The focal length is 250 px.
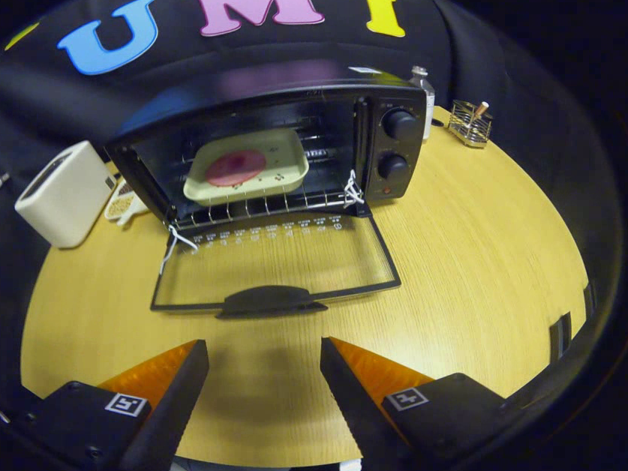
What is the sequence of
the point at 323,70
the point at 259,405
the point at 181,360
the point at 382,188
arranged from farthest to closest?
the point at 382,188, the point at 323,70, the point at 259,405, the point at 181,360

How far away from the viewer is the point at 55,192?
0.249 metres

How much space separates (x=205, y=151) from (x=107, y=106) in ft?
1.733

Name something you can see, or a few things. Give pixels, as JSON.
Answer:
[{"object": "lowered glass door", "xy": [280, 263]}]

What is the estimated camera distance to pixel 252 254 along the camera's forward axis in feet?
1.011

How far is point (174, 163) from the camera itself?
311 mm

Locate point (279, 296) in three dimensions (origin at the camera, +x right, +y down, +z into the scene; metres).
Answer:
(-0.032, 0.069, 0.233)

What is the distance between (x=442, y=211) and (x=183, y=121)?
0.361 metres

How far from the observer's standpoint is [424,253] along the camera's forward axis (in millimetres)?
298

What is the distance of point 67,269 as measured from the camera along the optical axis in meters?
0.297

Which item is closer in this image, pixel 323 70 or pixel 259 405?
pixel 259 405

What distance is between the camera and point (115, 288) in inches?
10.81

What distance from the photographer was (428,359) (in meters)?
0.214

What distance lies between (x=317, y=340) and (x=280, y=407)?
9.3 cm

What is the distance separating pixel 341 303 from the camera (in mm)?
266

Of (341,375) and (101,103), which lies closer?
(341,375)

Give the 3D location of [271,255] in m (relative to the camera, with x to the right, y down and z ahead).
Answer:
(-0.054, 0.029, 0.307)

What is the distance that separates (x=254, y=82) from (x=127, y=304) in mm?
367
